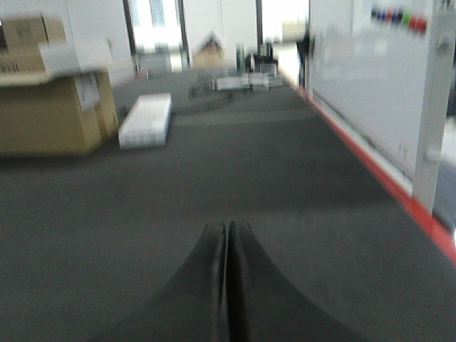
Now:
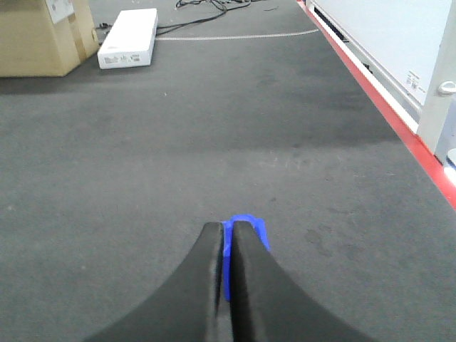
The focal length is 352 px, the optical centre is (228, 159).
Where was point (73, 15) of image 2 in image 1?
[100, 102]
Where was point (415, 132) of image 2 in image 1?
[411, 193]
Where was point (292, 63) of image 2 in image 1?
[294, 140]
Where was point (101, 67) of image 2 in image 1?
[121, 146]
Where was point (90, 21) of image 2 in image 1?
[113, 107]
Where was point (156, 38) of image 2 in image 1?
[170, 121]
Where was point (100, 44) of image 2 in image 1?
[121, 126]
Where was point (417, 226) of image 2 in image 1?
[417, 276]
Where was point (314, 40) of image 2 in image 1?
[313, 121]
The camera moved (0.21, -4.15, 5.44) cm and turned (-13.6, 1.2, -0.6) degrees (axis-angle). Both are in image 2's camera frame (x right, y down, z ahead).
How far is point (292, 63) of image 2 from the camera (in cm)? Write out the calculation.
Same point in image 1: (294, 140)
Lens distortion: small
Without the rotation = (294, 140) rotated by (13.6, -1.2, 0.6) degrees = (290, 54)
Parallax in y = 54 - 63 = -9 px, too small to triangulate
Depth ≈ 96.5 cm
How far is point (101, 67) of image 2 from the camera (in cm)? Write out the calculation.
Same point in image 1: (121, 146)
Lens distortion: small
Without the rotation = (121, 146) rotated by (13.6, -1.2, 0.6) degrees = (109, 58)
Parallax in y = 58 - 67 = -9 px, too small to triangulate
Depth ≈ 99.0 cm
